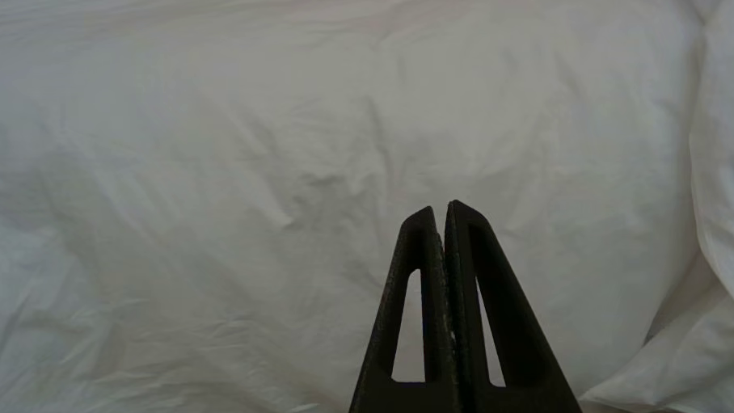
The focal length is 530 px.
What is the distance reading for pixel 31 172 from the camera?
1.635 feet

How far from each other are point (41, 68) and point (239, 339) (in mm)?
322

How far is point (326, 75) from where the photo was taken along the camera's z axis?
0.50 metres

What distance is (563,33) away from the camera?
0.51 m

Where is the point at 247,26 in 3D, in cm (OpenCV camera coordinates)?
(-12.4, -18.8, 57.4)

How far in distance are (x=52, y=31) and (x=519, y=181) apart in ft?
1.70

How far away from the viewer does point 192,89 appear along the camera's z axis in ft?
1.64

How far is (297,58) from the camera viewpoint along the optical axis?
20.44 inches

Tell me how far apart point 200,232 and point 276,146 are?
0.10 m

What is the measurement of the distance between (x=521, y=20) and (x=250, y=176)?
309 millimetres

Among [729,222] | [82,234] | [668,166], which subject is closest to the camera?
[729,222]

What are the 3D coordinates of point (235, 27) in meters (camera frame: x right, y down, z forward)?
(-0.137, -0.187, 0.576)

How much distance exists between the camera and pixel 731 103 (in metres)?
0.37

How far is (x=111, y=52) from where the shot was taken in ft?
1.78

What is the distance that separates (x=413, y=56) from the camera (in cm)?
51.5

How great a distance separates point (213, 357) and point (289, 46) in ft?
1.03

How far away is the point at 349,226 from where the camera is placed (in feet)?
1.57

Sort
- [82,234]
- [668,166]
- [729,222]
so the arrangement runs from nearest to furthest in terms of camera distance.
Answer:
[729,222] → [668,166] → [82,234]

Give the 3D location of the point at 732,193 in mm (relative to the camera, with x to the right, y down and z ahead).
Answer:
(254, -9, 353)

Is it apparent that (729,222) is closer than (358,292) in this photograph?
Yes

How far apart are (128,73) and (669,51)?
0.50 metres

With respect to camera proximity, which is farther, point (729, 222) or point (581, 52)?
point (581, 52)

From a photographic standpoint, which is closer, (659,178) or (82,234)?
(659,178)
